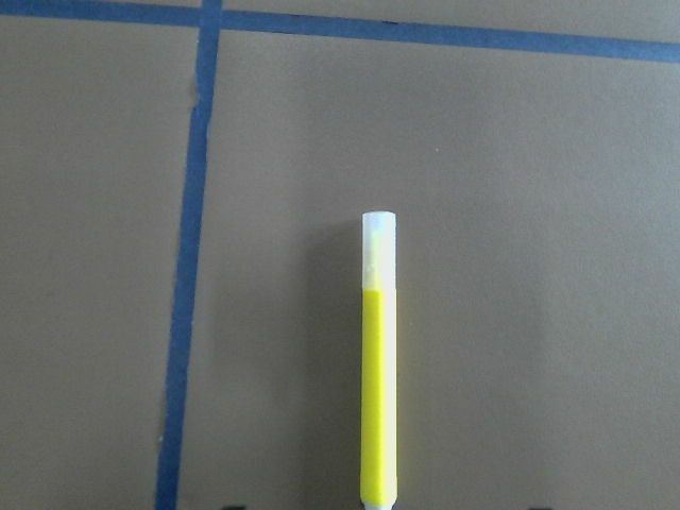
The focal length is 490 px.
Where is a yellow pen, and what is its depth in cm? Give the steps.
Pixel: (378, 350)
Endpoints: (362, 360), (395, 360)
Size in pixels = 395 - 362 = 33 px
Physical size: about 1.5 cm
Distance = focal length * physical size / size in pixels = 490 * 1.5 / 33 = 22.3 cm
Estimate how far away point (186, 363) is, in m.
0.230
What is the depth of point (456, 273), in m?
0.238
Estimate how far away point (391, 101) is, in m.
0.244
